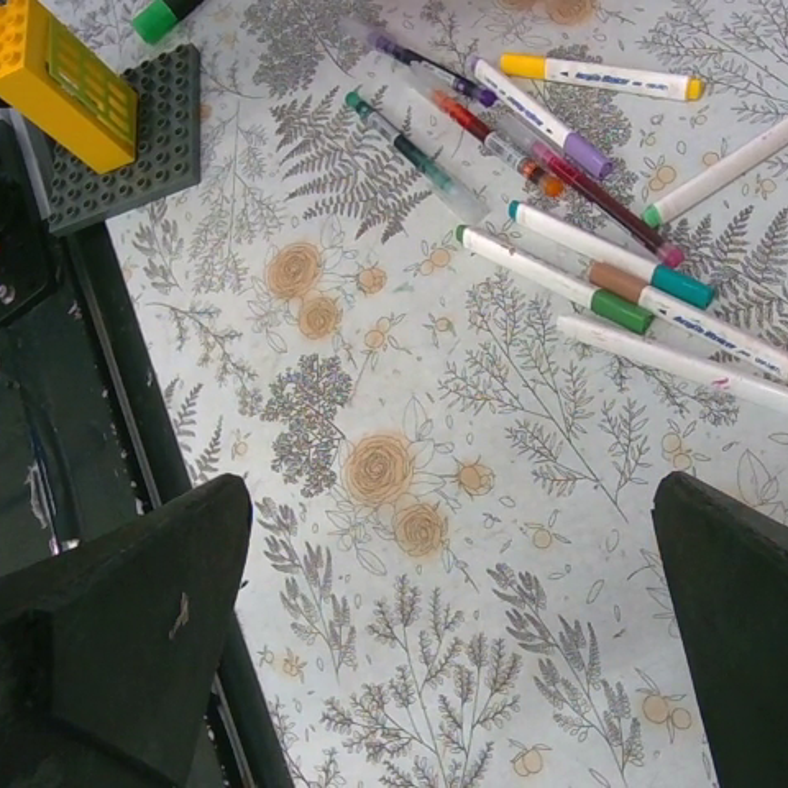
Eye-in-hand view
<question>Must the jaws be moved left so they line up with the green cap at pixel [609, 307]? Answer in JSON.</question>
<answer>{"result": false}</answer>
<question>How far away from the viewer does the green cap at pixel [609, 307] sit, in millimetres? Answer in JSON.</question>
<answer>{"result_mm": 361}</answer>
